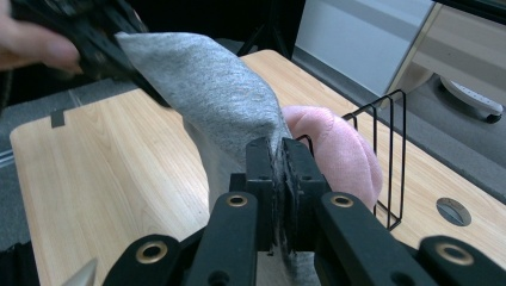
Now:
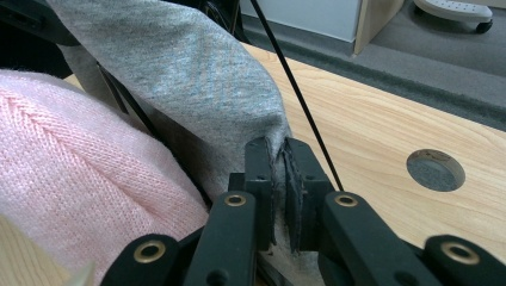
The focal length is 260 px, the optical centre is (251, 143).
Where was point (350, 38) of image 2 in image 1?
[380, 94]
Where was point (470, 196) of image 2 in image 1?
[472, 232]
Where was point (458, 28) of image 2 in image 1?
[472, 112]
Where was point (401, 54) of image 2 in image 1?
[420, 120]
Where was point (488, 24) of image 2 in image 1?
[497, 117]
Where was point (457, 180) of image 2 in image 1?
[465, 222]
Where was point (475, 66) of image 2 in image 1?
[478, 149]
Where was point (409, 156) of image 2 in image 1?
[438, 200]
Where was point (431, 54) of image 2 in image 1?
[444, 127]
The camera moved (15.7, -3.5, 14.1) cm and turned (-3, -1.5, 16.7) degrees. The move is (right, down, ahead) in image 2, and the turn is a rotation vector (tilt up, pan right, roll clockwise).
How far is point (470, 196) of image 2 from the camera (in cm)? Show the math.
In image 1: (472, 232)
Lens distortion: small
Corrected for the turn = (472, 232) rotated by (3, 1.5, -16.7) degrees = (496, 151)
Disparity in y = 151 - 196 = -45 px
Pixels from centre = 151 - 143 = 8 px
Depth = (focal length × move down - pixels from centre × move ahead) / disparity = (260 × (-3.5) - 8 × 14.1) / (-45) = (-910 - 112.8) / (-45) = -1022.8 / (-45) = 22.7 cm
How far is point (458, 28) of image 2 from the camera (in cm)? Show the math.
In image 1: (472, 112)
Lens distortion: small
Corrected for the turn = (472, 112) rotated by (3, 1.5, -16.7) degrees = (466, 32)
Disparity in x = 466 - 458 = 8 px, too small to triangulate
Depth by eye ≈ 133.3 cm
